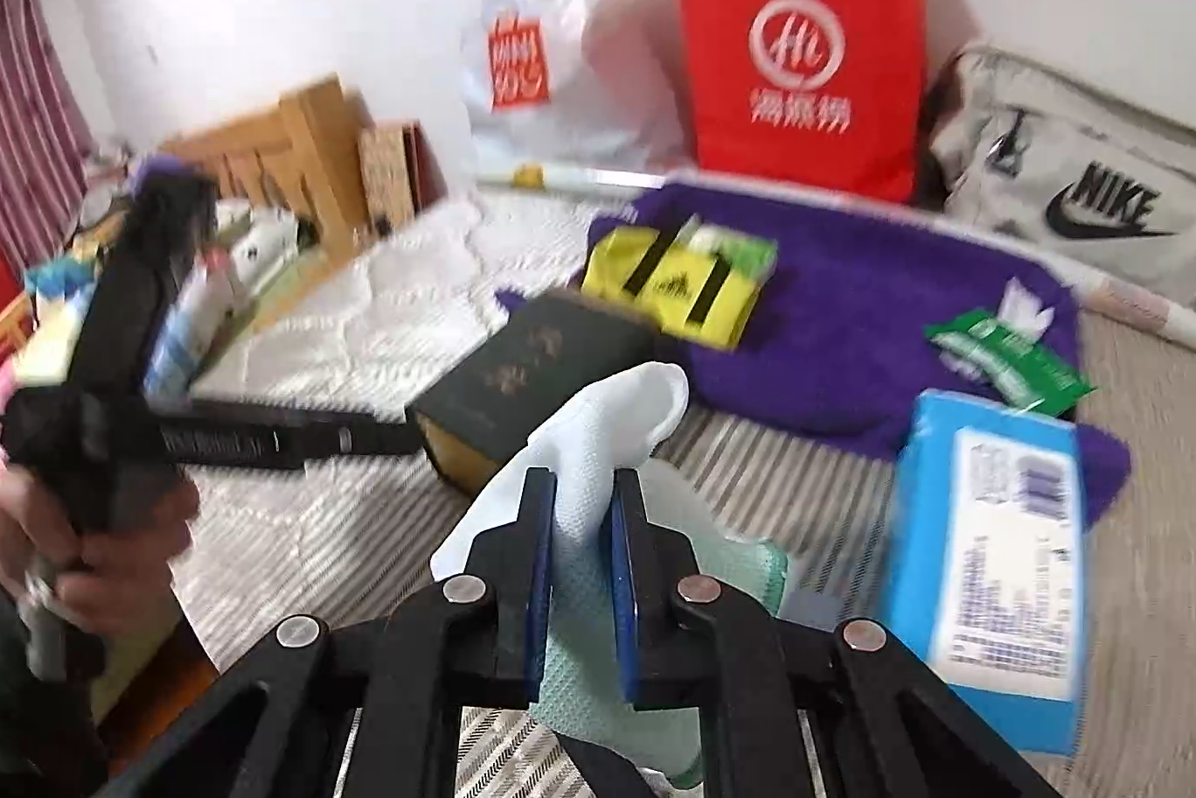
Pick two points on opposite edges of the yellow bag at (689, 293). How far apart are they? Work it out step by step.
Actual size ≈ 10.9 cm
Opposite edges: (592, 252), (748, 318)
Size in the image = sqrt((748 - 592)^2 + (318 - 252)^2) = 169 px
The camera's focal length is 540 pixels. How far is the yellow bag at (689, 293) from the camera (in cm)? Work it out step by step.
Distance from the camera = focal length * actual size / size in the image = 540 * 10.9 / 169 = 34.8 cm
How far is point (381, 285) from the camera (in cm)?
48.2
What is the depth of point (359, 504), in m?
0.287
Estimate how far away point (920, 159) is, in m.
0.413
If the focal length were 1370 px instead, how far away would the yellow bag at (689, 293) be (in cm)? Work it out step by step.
Distance from the camera = focal length * actual size / size in the image = 1370 * 10.9 / 169 = 88.4 cm
